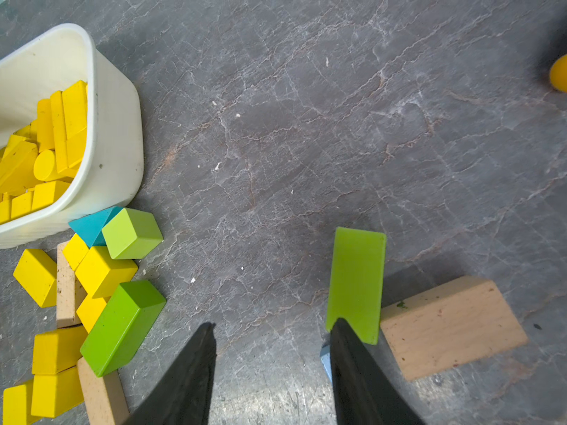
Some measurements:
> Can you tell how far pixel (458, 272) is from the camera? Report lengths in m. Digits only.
0.155
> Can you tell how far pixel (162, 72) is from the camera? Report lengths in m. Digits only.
0.241
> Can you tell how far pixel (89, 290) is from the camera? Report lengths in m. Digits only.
0.193
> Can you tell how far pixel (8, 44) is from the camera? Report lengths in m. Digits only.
0.337
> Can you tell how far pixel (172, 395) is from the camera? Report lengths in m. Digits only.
0.061
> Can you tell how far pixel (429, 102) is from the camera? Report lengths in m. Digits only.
0.172
